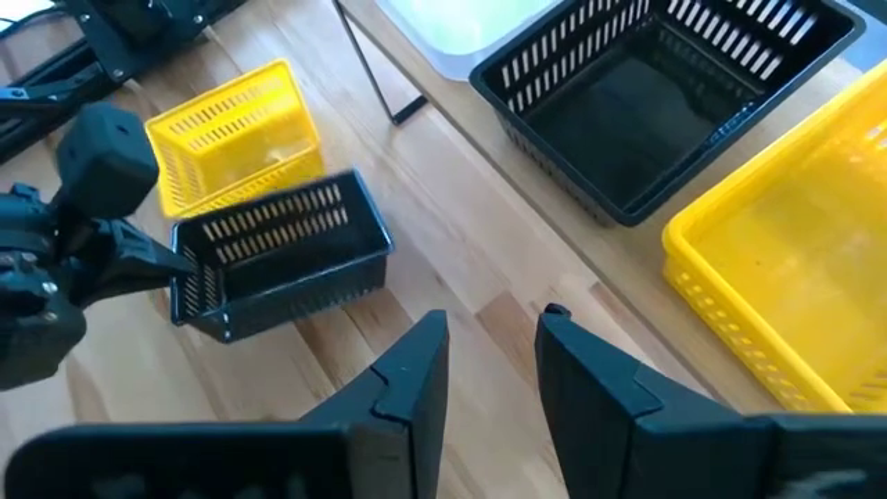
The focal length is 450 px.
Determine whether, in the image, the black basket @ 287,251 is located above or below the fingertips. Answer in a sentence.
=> The black basket @ 287,251 appears above the fingertips in the image.
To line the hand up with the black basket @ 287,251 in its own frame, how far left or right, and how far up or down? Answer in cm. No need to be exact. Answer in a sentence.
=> Move 15 centimetres left and 8 centimetres down.
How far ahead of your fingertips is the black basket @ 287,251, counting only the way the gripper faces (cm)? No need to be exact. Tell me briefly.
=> Around 27 centimetres forward.
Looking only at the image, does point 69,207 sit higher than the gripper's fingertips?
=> Yes.
